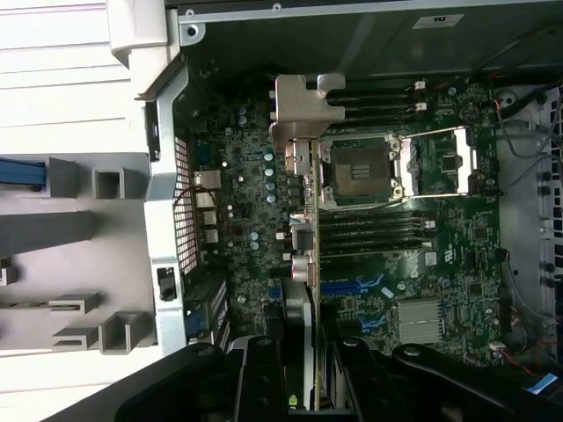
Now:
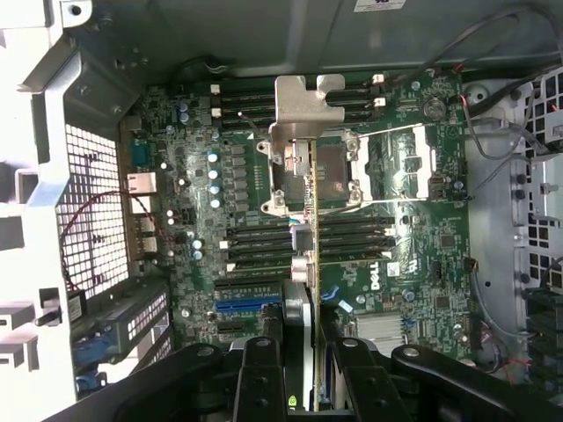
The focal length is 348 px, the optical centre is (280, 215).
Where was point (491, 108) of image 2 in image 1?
[519, 111]
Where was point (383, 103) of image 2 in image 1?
[424, 107]
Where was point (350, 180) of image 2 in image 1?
[393, 177]
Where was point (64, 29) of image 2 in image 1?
[181, 47]
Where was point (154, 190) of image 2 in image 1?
[219, 186]
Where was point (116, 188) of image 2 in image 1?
[187, 184]
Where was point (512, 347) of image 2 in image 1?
[539, 330]
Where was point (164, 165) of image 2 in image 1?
[224, 164]
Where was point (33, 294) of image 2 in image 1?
[153, 272]
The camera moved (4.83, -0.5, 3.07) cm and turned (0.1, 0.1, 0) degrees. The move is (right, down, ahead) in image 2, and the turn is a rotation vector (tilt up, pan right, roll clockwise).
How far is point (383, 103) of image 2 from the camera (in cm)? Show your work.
Match in image 1: (424, 107)
Lens distortion: small
Corrected for the turn = (424, 107) rotated by (-0.1, -0.1, 0) degrees = (423, 108)
Parallax in x = 423 - 383 = 40 px
Pixels from centre = 423 - 280 = 143 px
Depth = (focal length * move right - pixels from centre * move ahead) / parallax = (348 * 4.83 - 143 * 3.07) / 40 = (1680.84 - 439.01) / 40 = 1241.83 / 40 = 31.0 cm
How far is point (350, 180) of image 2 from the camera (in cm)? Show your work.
Match in image 1: (393, 177)
Lens distortion: small
Corrected for the turn = (393, 177) rotated by (-0.1, -0.1, 0) degrees = (392, 178)
Parallax in x = 392 - 350 = 42 px
Pixels from centre = 392 - 280 = 112 px
Depth = (focal length * move right - pixels from centre * move ahead) / parallax = (348 * 4.83 - 112 * 3.07) / 42 = (1680.84 - 343.84) / 42 = 1337 / 42 = 31.8 cm
